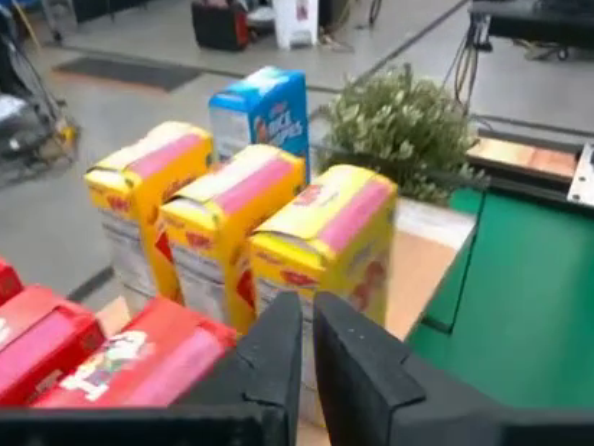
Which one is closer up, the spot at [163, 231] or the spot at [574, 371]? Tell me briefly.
Going with the spot at [163, 231].
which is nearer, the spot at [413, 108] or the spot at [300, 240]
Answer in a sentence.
The spot at [300, 240] is closest.
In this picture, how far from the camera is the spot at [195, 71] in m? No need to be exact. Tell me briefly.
Roughly 3.66 m.
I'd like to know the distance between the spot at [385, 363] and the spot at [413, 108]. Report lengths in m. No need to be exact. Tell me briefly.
Around 0.40 m.
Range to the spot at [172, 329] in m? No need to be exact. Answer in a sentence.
Its depth is about 0.16 m.
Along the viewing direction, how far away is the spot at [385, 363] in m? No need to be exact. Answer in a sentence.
It's roughly 0.07 m from the lens.
